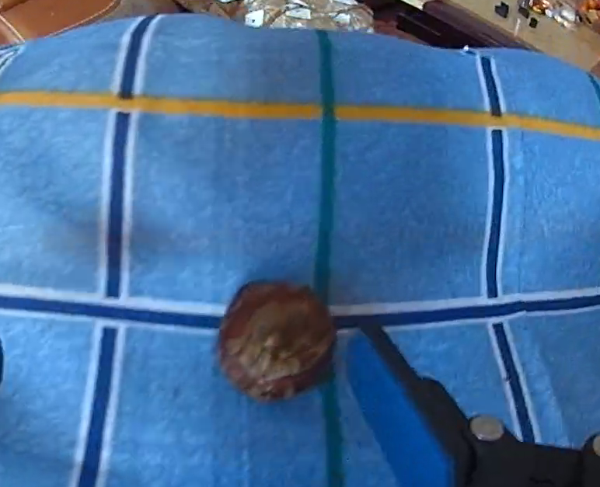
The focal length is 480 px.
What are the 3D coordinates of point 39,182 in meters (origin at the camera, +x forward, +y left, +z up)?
(0.156, 0.096, 0.022)

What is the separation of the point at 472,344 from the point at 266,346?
0.089m

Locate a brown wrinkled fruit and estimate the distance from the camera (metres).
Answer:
(277, 352), 0.148 metres

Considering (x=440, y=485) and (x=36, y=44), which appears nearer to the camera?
(x=440, y=485)

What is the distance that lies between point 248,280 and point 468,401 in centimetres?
9.7

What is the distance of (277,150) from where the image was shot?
6.94 inches

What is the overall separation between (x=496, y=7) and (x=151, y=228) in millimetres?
1612

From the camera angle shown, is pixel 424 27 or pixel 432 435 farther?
pixel 424 27

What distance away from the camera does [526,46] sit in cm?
118.3

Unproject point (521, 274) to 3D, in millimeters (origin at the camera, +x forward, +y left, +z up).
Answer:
(199, -102, -15)

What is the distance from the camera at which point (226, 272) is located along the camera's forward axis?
0.571 feet

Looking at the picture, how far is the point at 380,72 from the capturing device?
187 millimetres

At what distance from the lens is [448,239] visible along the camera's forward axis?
19.1 cm

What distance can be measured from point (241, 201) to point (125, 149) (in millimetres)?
47

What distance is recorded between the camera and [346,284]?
7.22 inches

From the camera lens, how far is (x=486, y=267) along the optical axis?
196mm

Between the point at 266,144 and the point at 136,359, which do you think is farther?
the point at 266,144

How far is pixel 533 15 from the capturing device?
139.6 cm
